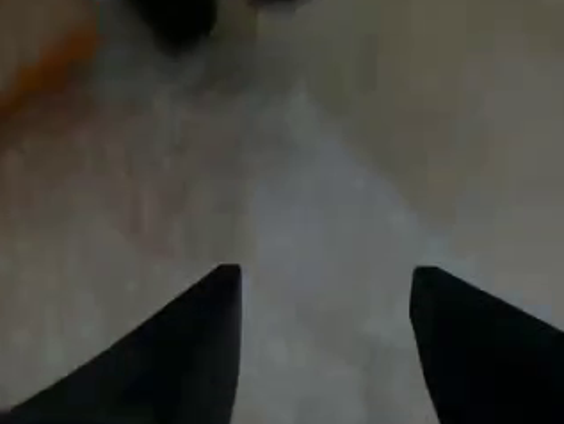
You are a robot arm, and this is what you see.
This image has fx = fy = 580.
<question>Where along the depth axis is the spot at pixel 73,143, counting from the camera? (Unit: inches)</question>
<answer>About 8.2 inches.</answer>
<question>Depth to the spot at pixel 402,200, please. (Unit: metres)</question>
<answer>About 0.209 metres.</answer>
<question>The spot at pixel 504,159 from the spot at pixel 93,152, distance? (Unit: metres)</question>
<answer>About 0.153 metres.</answer>
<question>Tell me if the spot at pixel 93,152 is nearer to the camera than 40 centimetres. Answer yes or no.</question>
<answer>Yes.</answer>
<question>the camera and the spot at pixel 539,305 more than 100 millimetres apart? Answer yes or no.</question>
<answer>Yes.</answer>
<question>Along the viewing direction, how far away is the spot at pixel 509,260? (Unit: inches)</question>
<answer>About 8.0 inches.</answer>
